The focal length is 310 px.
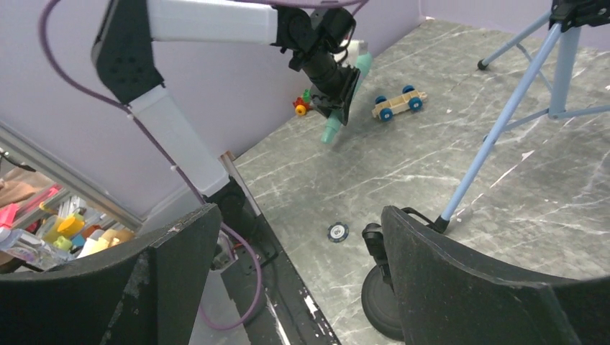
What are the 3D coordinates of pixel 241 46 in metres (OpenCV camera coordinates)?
(-0.164, -0.294, 0.734)

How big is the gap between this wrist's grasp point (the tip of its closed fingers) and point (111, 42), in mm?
346

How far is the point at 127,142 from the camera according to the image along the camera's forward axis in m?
0.718

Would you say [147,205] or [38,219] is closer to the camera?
[147,205]

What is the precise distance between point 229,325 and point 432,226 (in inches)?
14.53

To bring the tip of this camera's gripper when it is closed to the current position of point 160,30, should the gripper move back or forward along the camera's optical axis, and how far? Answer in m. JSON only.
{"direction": "forward", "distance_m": 0.239}

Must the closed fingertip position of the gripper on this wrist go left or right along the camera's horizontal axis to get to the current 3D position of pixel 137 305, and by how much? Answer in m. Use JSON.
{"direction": "left", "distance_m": 0.039}

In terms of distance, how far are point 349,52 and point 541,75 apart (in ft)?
1.193

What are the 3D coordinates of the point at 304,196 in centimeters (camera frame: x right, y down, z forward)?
(-1.3, 5.3, 64.9)

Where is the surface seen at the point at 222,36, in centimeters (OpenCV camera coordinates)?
(-12.3, -18.9, 43.5)

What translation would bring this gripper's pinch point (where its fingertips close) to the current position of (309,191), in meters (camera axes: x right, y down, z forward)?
(0.004, 0.024, 0.501)

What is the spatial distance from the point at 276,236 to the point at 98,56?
0.404 m

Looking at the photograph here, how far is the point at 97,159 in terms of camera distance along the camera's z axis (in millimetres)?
704

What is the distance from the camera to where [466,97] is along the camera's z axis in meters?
0.646

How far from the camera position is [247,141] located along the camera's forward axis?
86.8 cm

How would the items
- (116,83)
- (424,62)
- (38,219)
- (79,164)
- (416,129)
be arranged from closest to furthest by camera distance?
(116,83), (416,129), (79,164), (424,62), (38,219)

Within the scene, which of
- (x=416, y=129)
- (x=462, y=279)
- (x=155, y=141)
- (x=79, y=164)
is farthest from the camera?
(x=79, y=164)

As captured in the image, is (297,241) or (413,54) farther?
(413,54)

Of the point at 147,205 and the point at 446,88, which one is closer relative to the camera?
the point at 446,88

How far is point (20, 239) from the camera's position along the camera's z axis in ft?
2.420

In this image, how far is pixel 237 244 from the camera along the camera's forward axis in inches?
24.29

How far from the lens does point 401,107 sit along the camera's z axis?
681 millimetres

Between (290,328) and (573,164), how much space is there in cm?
50.0

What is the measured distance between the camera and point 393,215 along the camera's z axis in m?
0.126

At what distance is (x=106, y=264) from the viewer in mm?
75

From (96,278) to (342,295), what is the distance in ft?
1.510

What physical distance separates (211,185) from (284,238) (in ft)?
0.575
